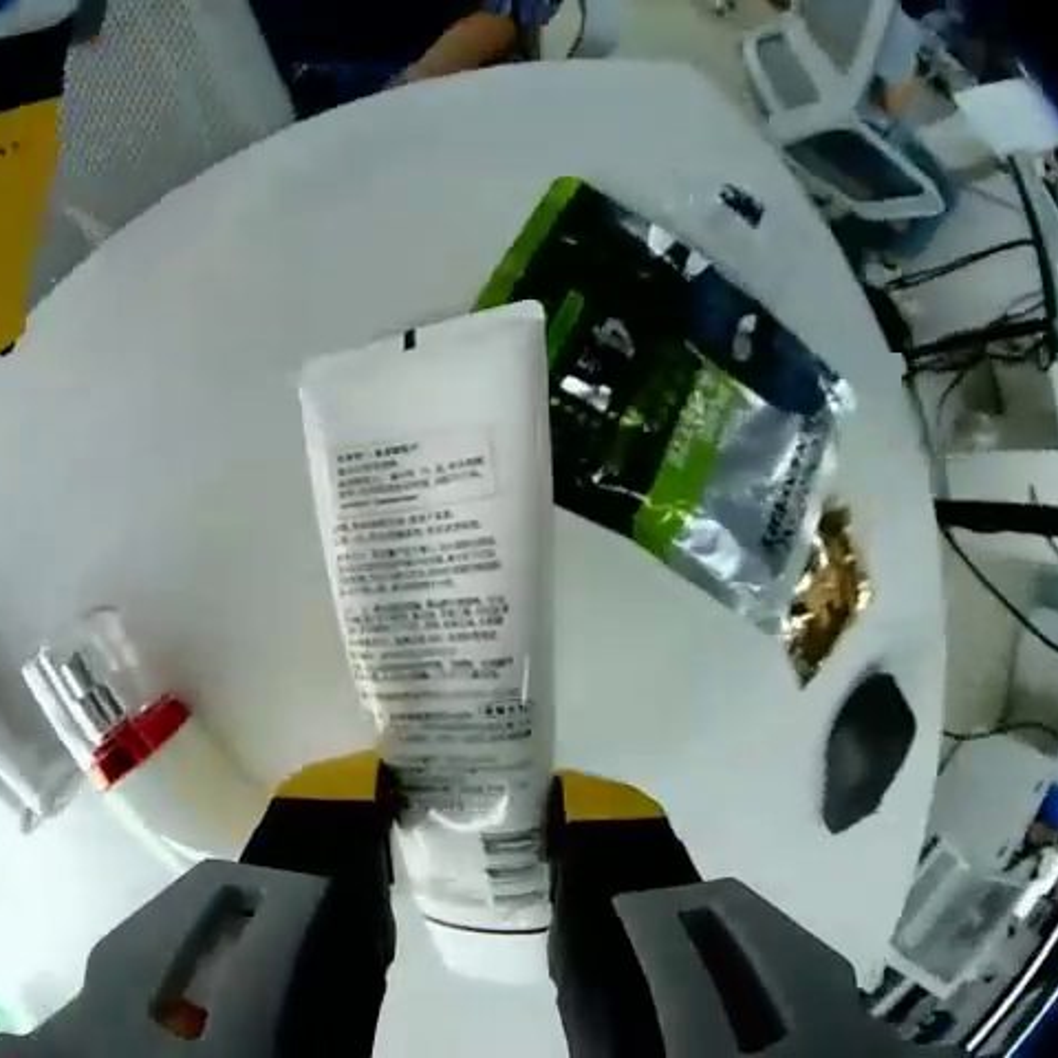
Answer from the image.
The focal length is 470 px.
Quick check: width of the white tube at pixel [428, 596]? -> 4.3 cm
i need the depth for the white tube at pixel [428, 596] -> 8.9 cm
